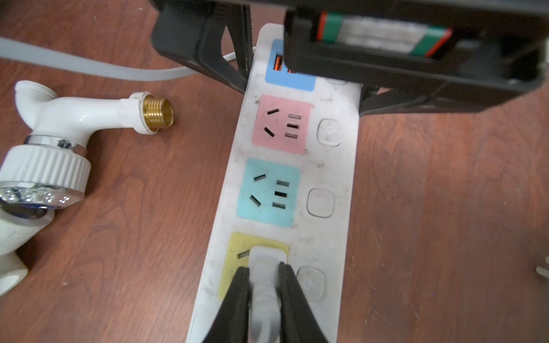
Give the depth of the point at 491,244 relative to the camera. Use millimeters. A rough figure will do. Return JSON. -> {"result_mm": 146}
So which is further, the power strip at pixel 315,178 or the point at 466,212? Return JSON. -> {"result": "point at 466,212"}
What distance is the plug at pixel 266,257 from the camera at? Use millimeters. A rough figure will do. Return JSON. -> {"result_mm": 97}
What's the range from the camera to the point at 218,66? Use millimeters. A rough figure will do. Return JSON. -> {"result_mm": 91}
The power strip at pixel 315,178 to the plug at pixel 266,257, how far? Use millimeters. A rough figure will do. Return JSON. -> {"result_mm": 50}
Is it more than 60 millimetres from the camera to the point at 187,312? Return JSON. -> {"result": true}
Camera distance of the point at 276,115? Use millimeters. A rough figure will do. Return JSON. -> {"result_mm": 123}
